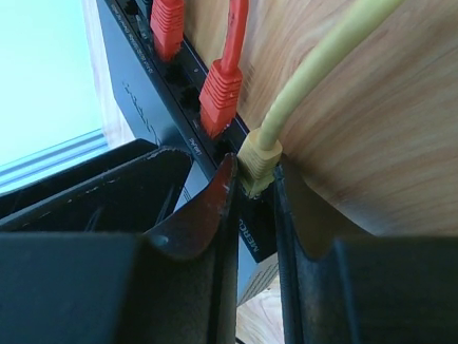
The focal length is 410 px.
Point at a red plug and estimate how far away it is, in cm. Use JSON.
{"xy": [220, 94], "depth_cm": 14.3}
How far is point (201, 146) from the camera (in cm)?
16.0
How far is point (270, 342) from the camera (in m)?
0.267
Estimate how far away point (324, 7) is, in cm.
10.0
